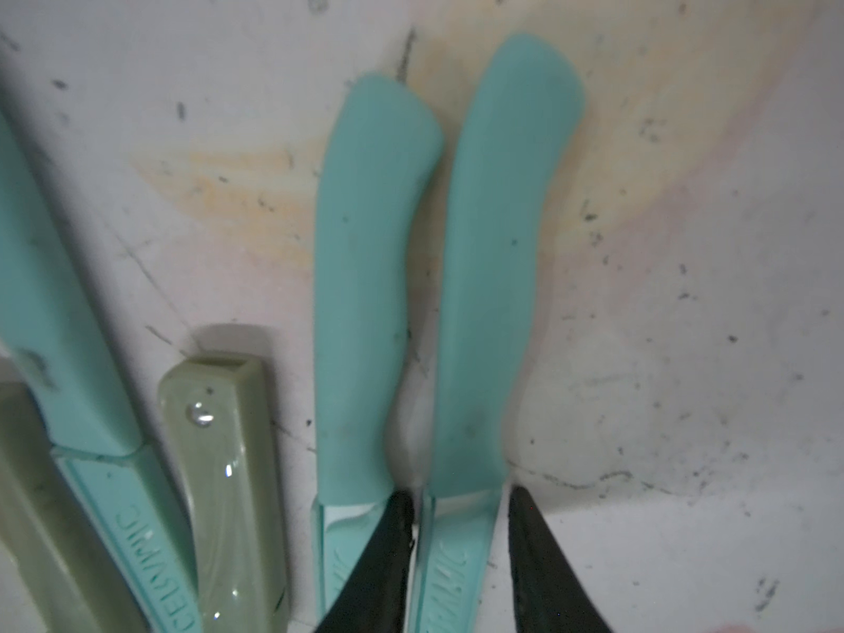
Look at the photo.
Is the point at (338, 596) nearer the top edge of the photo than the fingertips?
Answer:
no
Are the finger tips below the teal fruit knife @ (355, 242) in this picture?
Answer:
yes
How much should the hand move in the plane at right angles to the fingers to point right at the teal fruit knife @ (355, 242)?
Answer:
left: 2 centimetres and up: 7 centimetres
